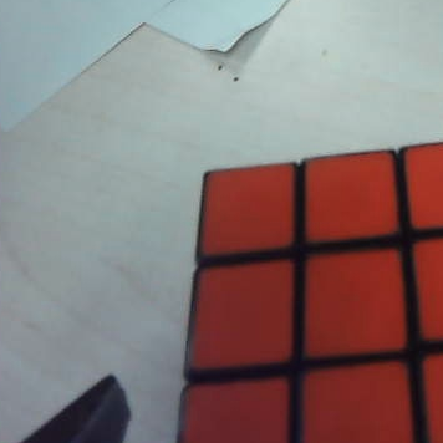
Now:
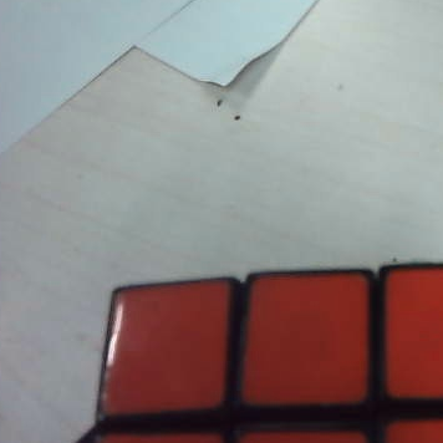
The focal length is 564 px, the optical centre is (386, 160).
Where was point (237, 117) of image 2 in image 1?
[235, 79]
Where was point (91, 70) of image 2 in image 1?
[106, 44]
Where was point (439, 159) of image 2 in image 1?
[409, 107]
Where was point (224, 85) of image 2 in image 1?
[224, 51]
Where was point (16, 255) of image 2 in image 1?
[46, 196]
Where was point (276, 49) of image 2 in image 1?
[268, 22]
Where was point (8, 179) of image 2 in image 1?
[35, 135]
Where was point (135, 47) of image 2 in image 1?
[144, 24]
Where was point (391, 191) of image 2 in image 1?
[369, 133]
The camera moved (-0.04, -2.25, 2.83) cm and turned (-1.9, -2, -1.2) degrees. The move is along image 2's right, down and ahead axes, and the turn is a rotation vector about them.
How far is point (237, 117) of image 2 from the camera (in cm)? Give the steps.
Same point in image 1: (235, 79)
Lens distortion: small
Corrected for the turn = (235, 79) rotated by (1.9, 2, 1.2) degrees = (257, 58)
Disparity in y = 58 − 117 = -59 px
Pixels from centre = 58 − 160 = -102 px
Depth = (focal length × move down − pixels from centre × move ahead) ÷ disparity = (564 × (-2.25) − (-102) × 2.83) ÷ (-59) = (-1269 − (-288.66)) ÷ (-59) = -980.34 ÷ (-59) = 16.6 cm
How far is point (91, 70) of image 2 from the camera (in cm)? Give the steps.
Same point in image 1: (106, 44)
Lens distortion: small
Corrected for the turn = (106, 44) rotated by (1.9, 2, 1.2) degrees = (131, 21)
Disparity in y = 21 − 70 = -49 px
Pixels from centre = 21 − 160 = -139 px
Depth = (focal length × move down − pixels from centre × move ahead) ÷ disparity = (564 × (-2.25) − (-139) × 2.83) ÷ (-49) = (-1269 − (-393.37)) ÷ (-49) = -875.63 ÷ (-49) = 17.9 cm
